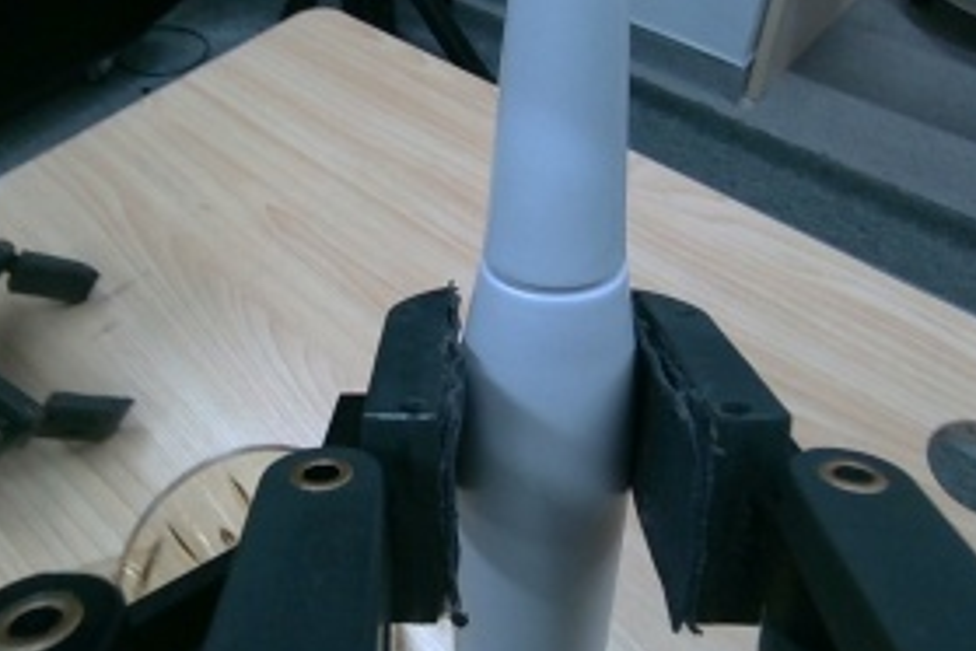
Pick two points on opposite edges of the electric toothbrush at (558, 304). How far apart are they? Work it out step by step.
True size ≈ 1.8 cm
Edges: (471, 302), (631, 306)
Apparent size = sqrt((631 - 471)^2 + (306 - 302)^2) = 160 px
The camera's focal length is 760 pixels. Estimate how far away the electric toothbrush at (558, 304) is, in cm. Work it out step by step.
Distance = focal length * true size / apparent size = 760 * 1.8 / 160 = 8.6 cm
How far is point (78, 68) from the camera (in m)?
1.421
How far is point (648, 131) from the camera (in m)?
1.386
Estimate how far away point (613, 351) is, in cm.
8.7
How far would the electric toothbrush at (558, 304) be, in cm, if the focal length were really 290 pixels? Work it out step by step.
Distance = focal length * true size / apparent size = 290 * 1.8 / 160 = 3.3 cm
